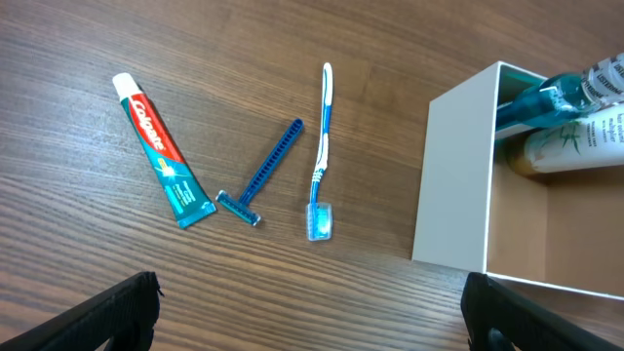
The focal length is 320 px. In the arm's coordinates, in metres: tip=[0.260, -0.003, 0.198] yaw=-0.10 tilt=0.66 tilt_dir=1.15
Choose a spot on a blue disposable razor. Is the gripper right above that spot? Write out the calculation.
Blue disposable razor: at (237, 206)
Going straight down, the gripper lands at: (256, 248)
Offset right in the image ≈ -0.020 m
Offset up in the image ≈ 0.038 m
Image right, in the arm's axes = (cos(yaw), sin(yaw)) = (cos(-0.10), sin(-0.10)) = (0.995, -0.100)
Image up, in the arm's axes = (-sin(yaw), cos(yaw)) = (0.100, 0.995)
Move = offset right × image right + offset up × image up = -0.020 × (0.995, -0.100) + 0.038 × (0.100, 0.995) = (-0.016, 0.040) m
Goal = tip + move = (0.260, -0.003) + (-0.016, 0.040) = (0.244, 0.037) m
Distance to move = √((-0.016)² + 0.040²) = 0.043 m
Lined up (within 0.02 m)? 0.043 ≥ 0.02, so no
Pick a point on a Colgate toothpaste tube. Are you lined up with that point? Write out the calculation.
Colgate toothpaste tube: at (191, 204)
Going straight down, the gripper lands at: (256, 248)
Offset right in the image ≈ -0.059 m
Offset up in the image ≈ 0.039 m
Image right, in the arm's axes = (cos(yaw), sin(yaw)) = (cos(-0.10), sin(-0.10)) = (0.995, -0.100)
Image up, in the arm's axes = (-sin(yaw), cos(yaw)) = (0.100, 0.995)
Move = offset right × image right + offset up × image up = -0.059 × (0.995, -0.100) + 0.039 × (0.100, 0.995) = (-0.055, 0.045) m
Goal = tip + move = (0.260, -0.003) + (-0.055, 0.045) = (0.205, 0.042) m
Distance to move = √((-0.055)² + 0.045²) = 0.071 m
Lined up (within 0.02 m)? 0.071 ≥ 0.02, so no
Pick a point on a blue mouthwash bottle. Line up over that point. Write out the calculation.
Blue mouthwash bottle: at (572, 94)
Going straight down, the gripper lands at: (256, 248)
Offset right in the image ≈ 0.224 m
Offset up in the image ≈ 0.122 m
Image right, in the arm's axes = (cos(yaw), sin(yaw)) = (cos(-0.10), sin(-0.10)) = (0.995, -0.100)
Image up, in the arm's axes = (-sin(yaw), cos(yaw)) = (0.100, 0.995)
Move = offset right × image right + offset up × image up = 0.224 × (0.995, -0.100) + 0.122 × (0.100, 0.995) = (0.235, 0.099) m
Goal = tip + move = (0.260, -0.003) + (0.235, 0.099) = (0.495, 0.096) m
Distance to move = √(0.235² + 0.099²) = 0.255 m
Lined up before the move (within 0.02 m)? 0.255 ≥ 0.02, so no
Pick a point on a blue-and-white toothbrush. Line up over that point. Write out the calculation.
Blue-and-white toothbrush: at (319, 209)
Going straight down, the gripper lands at: (256, 248)
Offset right in the image ≈ 0.059 m
Offset up in the image ≈ 0.038 m
Image right, in the arm's axes = (cos(yaw), sin(yaw)) = (cos(-0.10), sin(-0.10)) = (0.995, -0.100)
Image up, in the arm's axes = (-sin(yaw), cos(yaw)) = (0.100, 0.995)
Move = offset right × image right + offset up × image up = 0.059 × (0.995, -0.100) + 0.038 × (0.100, 0.995) = (0.063, 0.032) m
Goal = tip + move = (0.260, -0.003) + (0.063, 0.032) = (0.323, 0.029) m
Distance to move = √(0.063² + 0.032²) = 0.071 m
Lined up before the move (within 0.02 m)? 0.071 ≥ 0.02, so no
